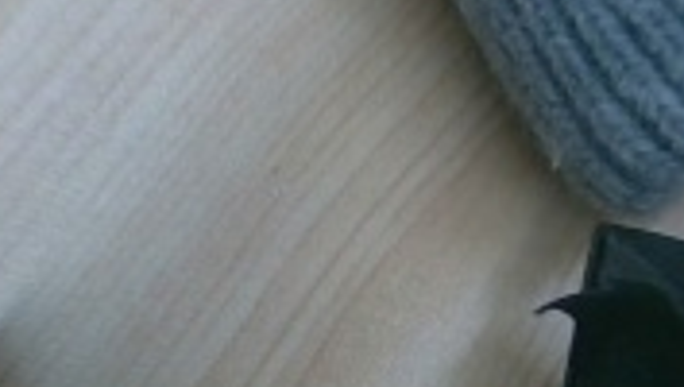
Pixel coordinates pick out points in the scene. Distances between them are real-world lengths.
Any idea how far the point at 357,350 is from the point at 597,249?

0.031 m

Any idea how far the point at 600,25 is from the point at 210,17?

0.053 m

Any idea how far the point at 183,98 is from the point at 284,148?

0.016 m

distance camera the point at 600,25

0.105 m

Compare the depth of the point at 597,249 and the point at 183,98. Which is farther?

the point at 183,98

